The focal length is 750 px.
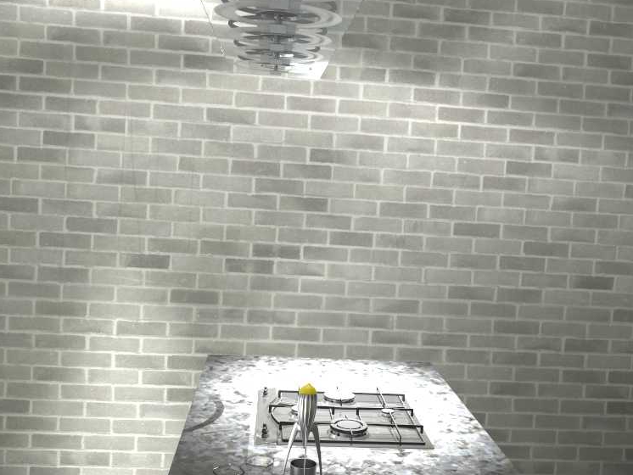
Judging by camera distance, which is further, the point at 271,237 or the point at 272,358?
the point at 271,237

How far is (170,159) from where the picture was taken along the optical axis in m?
3.93

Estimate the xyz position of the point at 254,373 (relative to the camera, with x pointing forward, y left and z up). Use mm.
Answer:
(2785, 224, -497)

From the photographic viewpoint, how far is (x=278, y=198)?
3.98 metres

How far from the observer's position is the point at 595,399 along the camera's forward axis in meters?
4.20

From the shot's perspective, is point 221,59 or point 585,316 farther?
point 585,316

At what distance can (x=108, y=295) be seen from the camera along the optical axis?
398 cm

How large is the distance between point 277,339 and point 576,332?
1660mm

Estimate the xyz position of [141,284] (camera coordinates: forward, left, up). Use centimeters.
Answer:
(398, 91, -24)

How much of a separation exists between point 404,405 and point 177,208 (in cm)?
194

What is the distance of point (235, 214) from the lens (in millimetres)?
3979

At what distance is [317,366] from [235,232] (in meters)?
1.25

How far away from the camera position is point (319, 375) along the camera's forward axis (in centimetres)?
281

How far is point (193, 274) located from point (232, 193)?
471 mm

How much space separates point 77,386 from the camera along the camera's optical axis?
401cm

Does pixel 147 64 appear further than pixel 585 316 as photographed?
No

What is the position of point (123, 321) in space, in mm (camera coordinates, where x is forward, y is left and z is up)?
(3997, 1007, -435)

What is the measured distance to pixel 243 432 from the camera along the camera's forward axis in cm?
218

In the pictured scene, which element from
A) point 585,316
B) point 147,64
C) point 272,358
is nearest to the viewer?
point 272,358

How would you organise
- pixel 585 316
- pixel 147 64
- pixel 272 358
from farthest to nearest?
pixel 585 316
pixel 147 64
pixel 272 358

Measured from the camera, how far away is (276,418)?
2.26m

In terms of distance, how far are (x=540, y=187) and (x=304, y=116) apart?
1.34 m

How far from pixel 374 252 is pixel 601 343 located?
1386 mm
